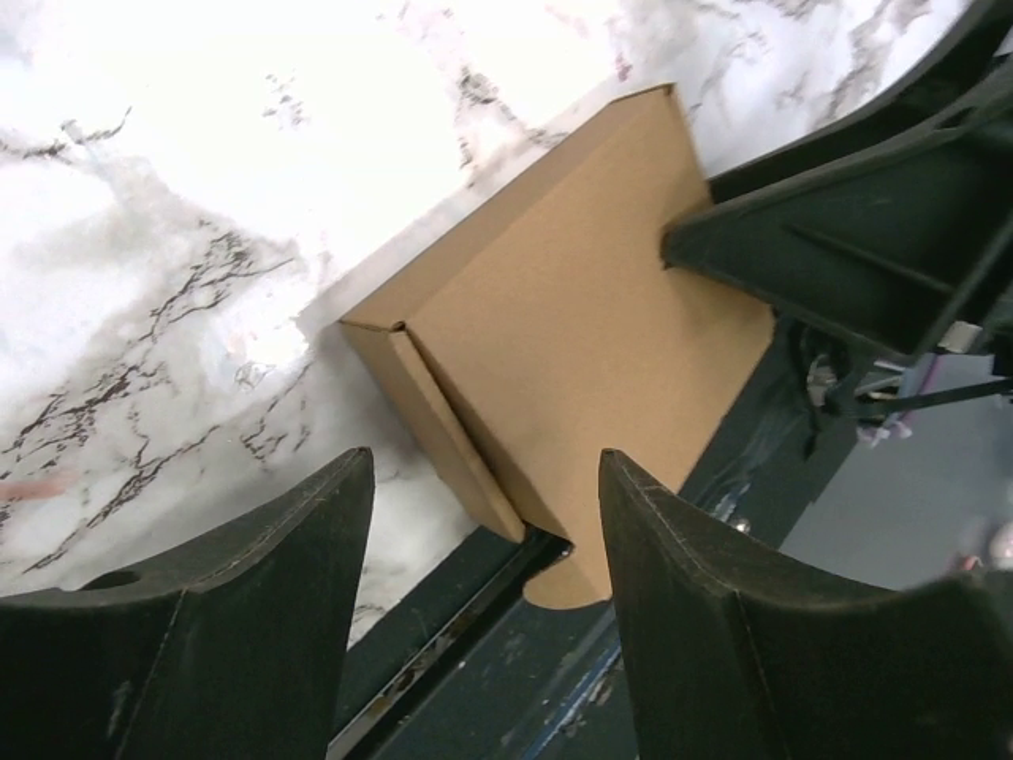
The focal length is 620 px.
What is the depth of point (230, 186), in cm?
14.7
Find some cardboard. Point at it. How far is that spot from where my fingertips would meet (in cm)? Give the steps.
Where the fingertips would meet: at (484, 465), depth ≈ 14.9 cm
Cardboard: at (535, 344), depth ≈ 16.9 cm
Ahead = object depth − fingertip depth = 16.9 − 14.9 = 2.0 cm
Right of the fingertips ≈ 1.3 cm
Down from the fingertips ≈ -3.0 cm
Straight-line distance = √(ahead² + right² + down²) = √(2.0² + 1.3² + (-3.0)²) = 3.8 cm
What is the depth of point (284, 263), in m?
0.158
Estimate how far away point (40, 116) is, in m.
0.123
